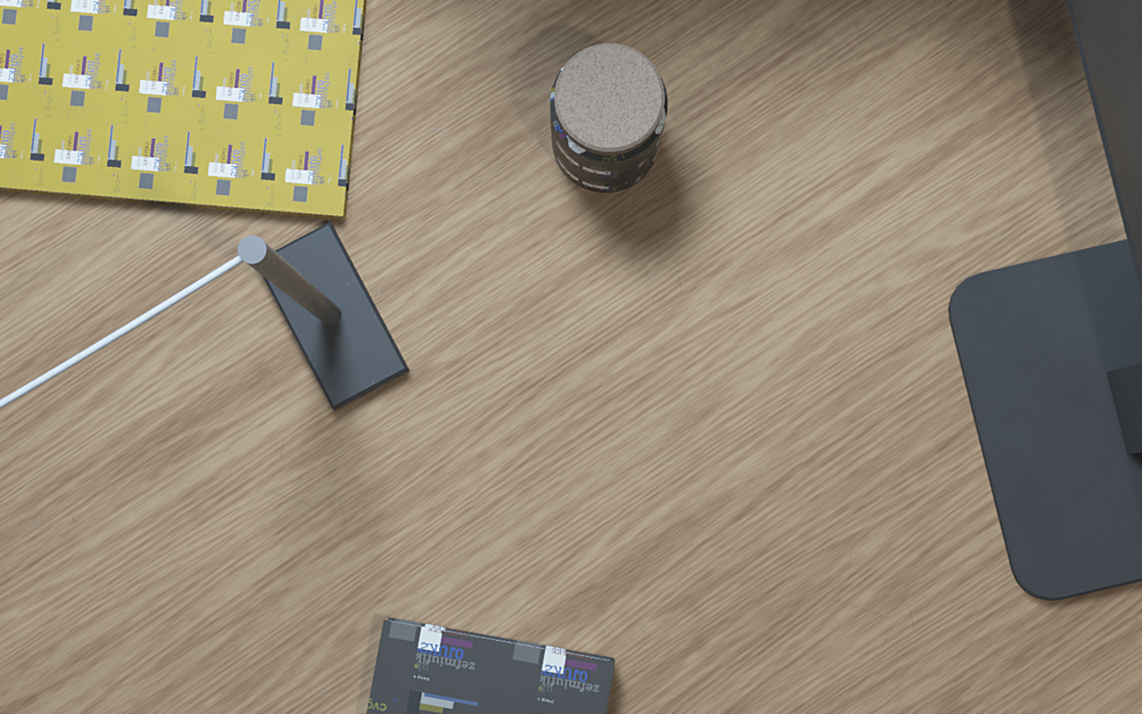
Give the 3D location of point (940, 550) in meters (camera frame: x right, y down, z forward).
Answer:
(0.243, 0.127, 1.245)

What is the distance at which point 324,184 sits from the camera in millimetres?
1249

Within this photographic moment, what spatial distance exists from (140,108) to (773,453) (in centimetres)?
47.6

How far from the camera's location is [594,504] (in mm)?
1248

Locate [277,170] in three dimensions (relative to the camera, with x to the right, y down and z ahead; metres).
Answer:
(-0.194, -0.123, 1.250)

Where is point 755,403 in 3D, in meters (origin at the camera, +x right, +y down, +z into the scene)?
(0.122, 0.031, 1.253)

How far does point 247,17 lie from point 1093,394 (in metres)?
0.61

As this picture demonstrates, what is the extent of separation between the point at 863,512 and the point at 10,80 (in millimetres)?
631

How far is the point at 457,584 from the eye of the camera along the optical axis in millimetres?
1243

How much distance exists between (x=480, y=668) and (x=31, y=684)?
0.30m

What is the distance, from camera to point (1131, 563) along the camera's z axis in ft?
4.05

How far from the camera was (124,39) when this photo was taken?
1.26 meters

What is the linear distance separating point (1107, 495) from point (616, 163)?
0.39 meters

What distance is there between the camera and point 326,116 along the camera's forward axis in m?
1.25

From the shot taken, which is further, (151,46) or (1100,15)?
(151,46)

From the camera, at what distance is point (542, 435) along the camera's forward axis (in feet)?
4.11

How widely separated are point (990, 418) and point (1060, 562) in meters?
0.10

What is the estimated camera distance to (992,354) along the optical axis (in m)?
1.25

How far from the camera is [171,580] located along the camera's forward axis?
1244 millimetres

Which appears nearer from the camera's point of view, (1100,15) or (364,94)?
(1100,15)
